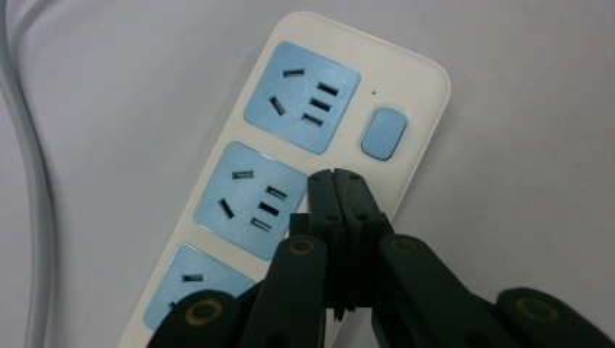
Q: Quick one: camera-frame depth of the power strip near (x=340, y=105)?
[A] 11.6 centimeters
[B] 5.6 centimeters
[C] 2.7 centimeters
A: A
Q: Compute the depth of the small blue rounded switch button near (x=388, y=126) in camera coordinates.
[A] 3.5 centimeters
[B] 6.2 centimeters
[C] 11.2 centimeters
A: C
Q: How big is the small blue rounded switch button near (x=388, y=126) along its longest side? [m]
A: 0.018 meters.
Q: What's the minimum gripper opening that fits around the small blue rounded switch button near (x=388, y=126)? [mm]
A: 11 millimeters.
